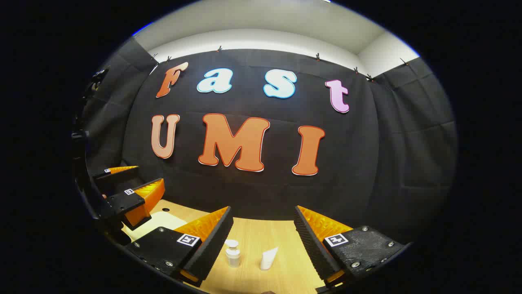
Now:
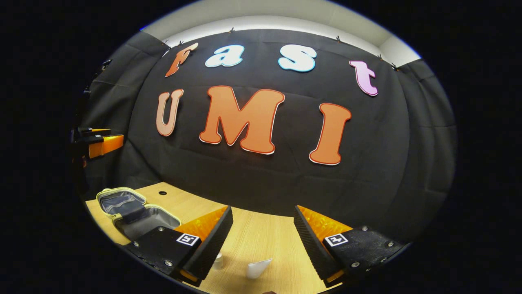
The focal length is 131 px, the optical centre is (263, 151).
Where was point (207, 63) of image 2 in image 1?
[199, 88]
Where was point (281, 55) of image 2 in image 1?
[266, 82]
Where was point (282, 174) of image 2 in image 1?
[271, 186]
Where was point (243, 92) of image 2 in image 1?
[234, 120]
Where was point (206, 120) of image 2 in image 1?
[204, 145]
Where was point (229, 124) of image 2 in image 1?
[225, 149]
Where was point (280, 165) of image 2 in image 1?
[269, 179]
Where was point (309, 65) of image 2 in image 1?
[290, 91]
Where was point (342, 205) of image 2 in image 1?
[325, 207]
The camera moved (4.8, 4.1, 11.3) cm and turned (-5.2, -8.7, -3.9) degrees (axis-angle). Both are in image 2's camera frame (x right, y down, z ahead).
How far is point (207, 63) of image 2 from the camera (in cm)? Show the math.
Match in image 1: (199, 88)
Lens distortion: too large to triangulate
Depth by eye: about 48.6 cm
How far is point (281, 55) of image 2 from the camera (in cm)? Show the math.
Match in image 1: (266, 82)
Lens distortion: too large to triangulate
Depth by eye: about 44.0 cm
